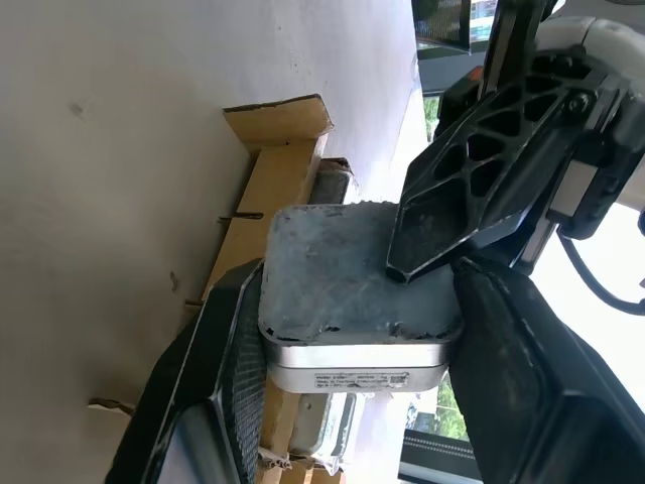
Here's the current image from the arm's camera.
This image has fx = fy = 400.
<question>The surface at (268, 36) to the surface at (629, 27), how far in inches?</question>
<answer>6.8 in</answer>
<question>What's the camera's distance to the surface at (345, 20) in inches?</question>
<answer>13.2 in</answer>
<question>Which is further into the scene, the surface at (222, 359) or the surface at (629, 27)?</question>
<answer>the surface at (629, 27)</answer>
